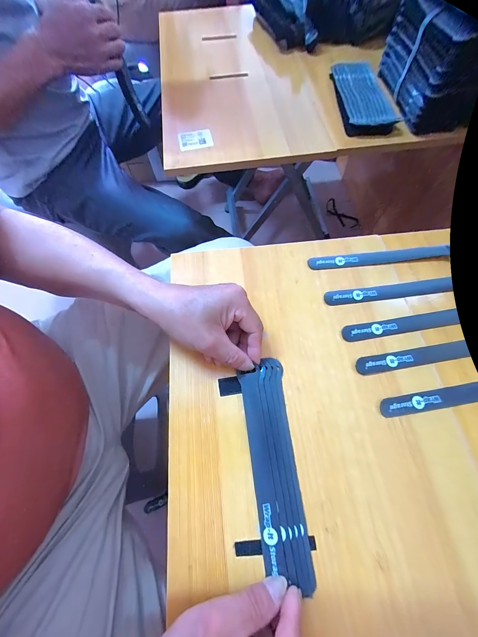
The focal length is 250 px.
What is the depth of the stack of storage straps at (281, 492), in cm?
24.7
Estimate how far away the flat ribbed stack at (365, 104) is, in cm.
48.4
